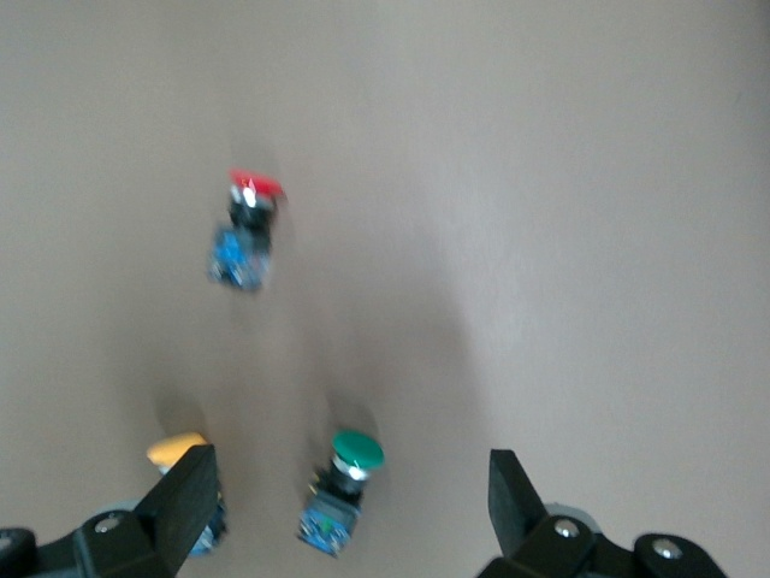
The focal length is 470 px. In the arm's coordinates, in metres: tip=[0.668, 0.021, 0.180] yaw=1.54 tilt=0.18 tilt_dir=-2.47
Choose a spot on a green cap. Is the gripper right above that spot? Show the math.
Green cap: pixel (357, 450)
Where the gripper would land: (399, 375)
Gap right in the picture ≈ -0.028 m
Gap up in the picture ≈ -0.051 m
Picture right, in the arm's axes = (cos(yaw), sin(yaw)) = (cos(1.54), sin(1.54)) = (0.031, 1.000)
Picture up, in the arm's axes = (-sin(yaw), cos(yaw)) = (-1.000, 0.031)
Move = gap right × picture right + gap up × picture up = -0.028 × (0.031, 1.000) + (-0.051) × (-1.000, 0.031) = (0.050, -0.030) m
New position = tip + move = (0.668, 0.021) + (0.050, -0.030) = (0.718, -0.009) m
Distance to move = √(0.050² + (-0.030)²) = 0.058 m
Lined up (within 0.02 m)? 0.058 ≥ 0.02, so no
